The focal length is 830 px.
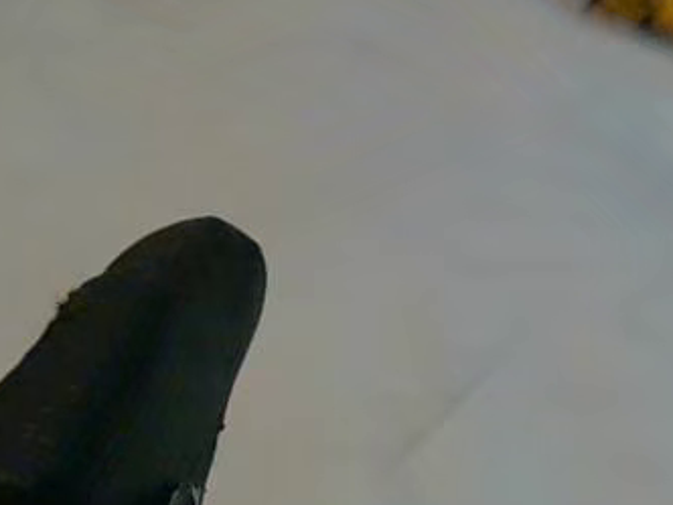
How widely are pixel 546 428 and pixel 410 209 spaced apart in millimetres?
125

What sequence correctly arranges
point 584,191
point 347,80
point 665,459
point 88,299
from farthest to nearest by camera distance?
point 347,80
point 584,191
point 665,459
point 88,299

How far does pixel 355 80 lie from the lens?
45.3 centimetres

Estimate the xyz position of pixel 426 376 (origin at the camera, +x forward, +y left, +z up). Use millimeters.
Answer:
(308, -34, -46)

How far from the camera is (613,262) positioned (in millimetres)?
338

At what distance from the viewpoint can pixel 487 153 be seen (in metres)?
0.398

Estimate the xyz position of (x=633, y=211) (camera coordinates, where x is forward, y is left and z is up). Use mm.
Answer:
(359, -134, 18)

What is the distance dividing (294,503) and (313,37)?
29.6 cm

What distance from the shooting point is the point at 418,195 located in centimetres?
38.0

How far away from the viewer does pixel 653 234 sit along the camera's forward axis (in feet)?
1.139

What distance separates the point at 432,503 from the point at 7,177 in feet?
0.861

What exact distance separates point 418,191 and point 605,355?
0.119 meters

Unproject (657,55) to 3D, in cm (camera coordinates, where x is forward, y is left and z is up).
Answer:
(44.3, -18.1, 11.1)

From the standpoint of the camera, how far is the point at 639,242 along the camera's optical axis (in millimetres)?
345

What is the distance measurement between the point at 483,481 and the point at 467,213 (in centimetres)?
13.2

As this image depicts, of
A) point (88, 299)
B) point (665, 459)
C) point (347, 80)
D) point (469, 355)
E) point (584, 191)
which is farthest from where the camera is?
point (347, 80)

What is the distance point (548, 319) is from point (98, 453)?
0.898 feet

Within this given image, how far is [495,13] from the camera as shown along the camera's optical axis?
0.491 m

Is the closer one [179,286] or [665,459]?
[179,286]

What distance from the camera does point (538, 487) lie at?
0.894ft

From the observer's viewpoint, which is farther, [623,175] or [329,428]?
[623,175]

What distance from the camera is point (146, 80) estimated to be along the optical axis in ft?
1.535

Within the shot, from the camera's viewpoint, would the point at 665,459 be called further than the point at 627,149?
No
